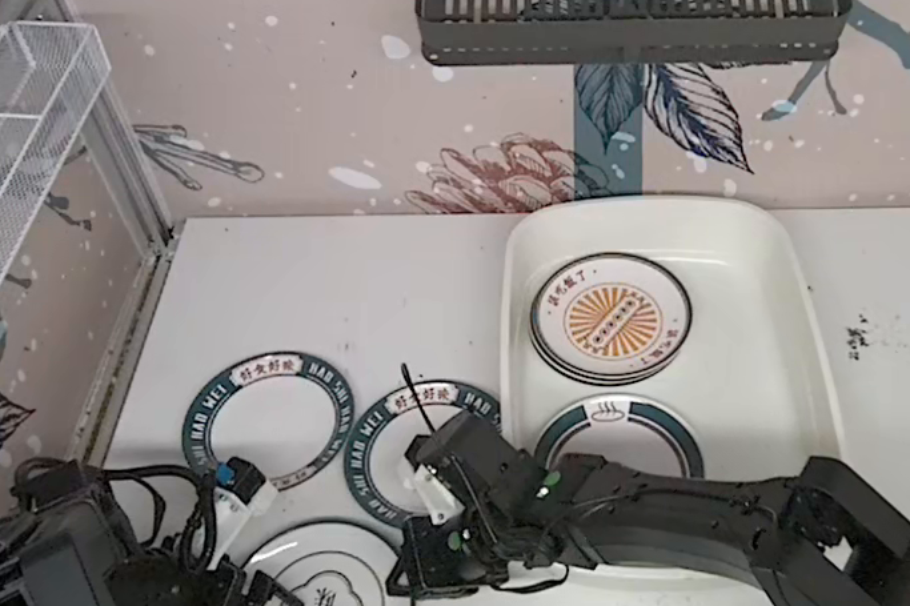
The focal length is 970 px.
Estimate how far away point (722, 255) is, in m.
1.177
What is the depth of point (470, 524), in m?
0.826
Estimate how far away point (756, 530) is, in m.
0.586
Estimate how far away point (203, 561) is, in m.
0.782
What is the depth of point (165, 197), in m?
1.253
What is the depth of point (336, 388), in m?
1.063
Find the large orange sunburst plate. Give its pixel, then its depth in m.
(600, 320), 1.103 m
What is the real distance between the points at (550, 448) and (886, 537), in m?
0.464
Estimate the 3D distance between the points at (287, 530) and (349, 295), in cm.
32.9
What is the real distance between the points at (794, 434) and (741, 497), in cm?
42.3
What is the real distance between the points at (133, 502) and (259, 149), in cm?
53.1
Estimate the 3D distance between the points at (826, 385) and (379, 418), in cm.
46.8
